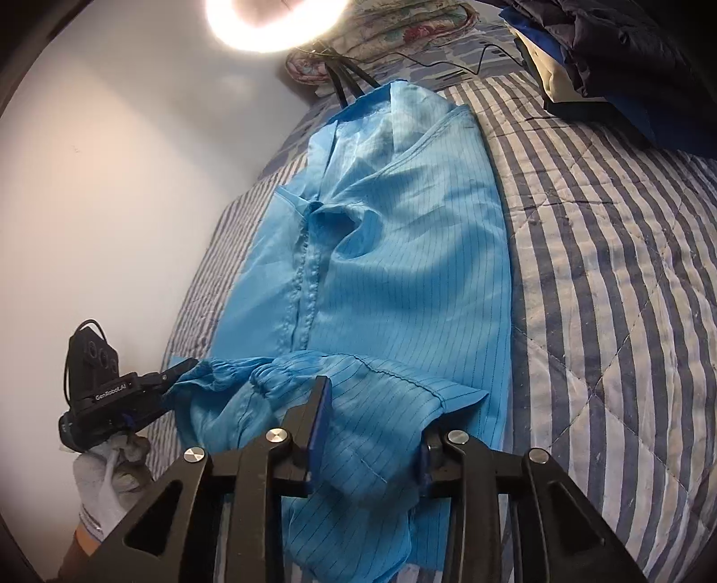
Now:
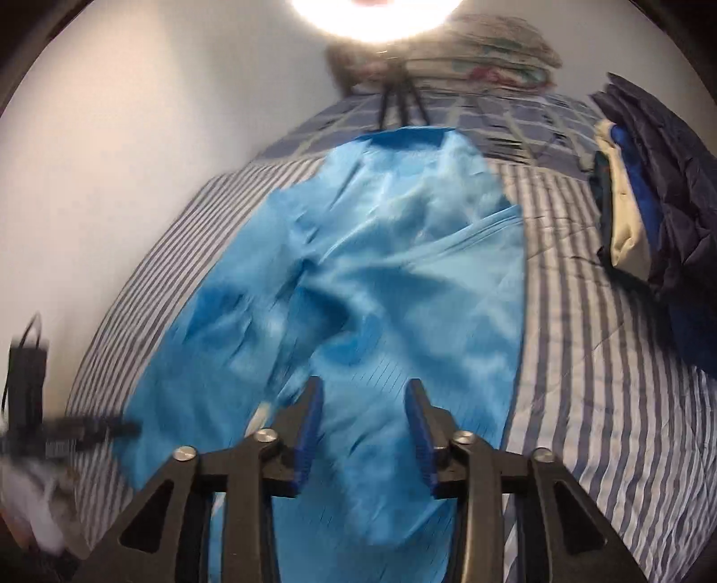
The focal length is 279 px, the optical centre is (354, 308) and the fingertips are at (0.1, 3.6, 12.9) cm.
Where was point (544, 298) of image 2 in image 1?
[509, 153]
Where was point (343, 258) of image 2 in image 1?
[340, 193]
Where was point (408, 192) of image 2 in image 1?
[373, 134]
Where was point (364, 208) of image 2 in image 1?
[348, 162]
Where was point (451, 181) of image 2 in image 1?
[404, 112]
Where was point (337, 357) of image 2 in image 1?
[351, 252]
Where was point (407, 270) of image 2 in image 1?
[386, 174]
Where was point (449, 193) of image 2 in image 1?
[405, 121]
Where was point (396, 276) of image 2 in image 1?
[380, 183]
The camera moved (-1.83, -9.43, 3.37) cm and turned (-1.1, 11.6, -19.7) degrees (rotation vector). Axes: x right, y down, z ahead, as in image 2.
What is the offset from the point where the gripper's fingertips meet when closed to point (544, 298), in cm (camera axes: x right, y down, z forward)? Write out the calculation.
Match in image 1: (509, 153)
Lens distortion: too large to triangulate
Estimated depth ~ 20.1 cm
Right of the camera ~ 16.4 cm
Down from the camera ~ -0.8 cm
From the fingertips = (right, down, depth) - fingertips = (16.4, -0.8, 20.1) - (0.1, 3.6, 12.9) = (16.3, -4.4, 7.2) cm
Would the fingertips close on that exact spot? no
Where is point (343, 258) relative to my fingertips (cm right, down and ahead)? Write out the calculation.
Match in image 1: (340, 193)
Lens distortion: too large to triangulate
Estimated depth ~ 24.6 cm
Right of the camera = (x - centre x) * depth / focal length = (343 - 354) * 24.6 / 279 = -1.0 cm
Down from the camera = (y - centre y) * depth / focal length = (258 - 308) * 24.6 / 279 = -4.4 cm
From the fingertips = (right, down, depth) - fingertips = (-1.0, -4.4, 24.6) - (0.1, 3.6, 12.9) = (-1.1, -8.0, 11.7) cm
Would the fingertips close on that exact spot? no
